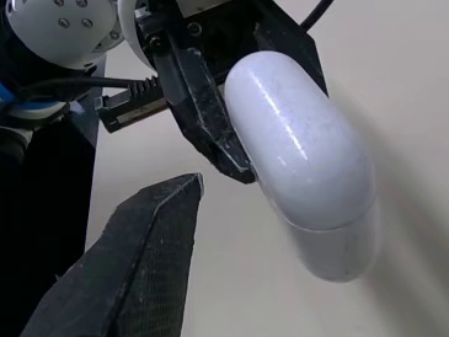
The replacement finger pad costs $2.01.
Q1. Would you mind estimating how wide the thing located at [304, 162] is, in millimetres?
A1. Approximately 22 mm.

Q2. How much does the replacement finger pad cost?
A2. $2.01

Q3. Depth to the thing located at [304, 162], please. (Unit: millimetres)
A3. Approximately 88 mm.

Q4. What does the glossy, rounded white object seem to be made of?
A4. Smooth, shiny plastic

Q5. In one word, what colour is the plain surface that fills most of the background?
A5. White

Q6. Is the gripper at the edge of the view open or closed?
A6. The gripper is open.

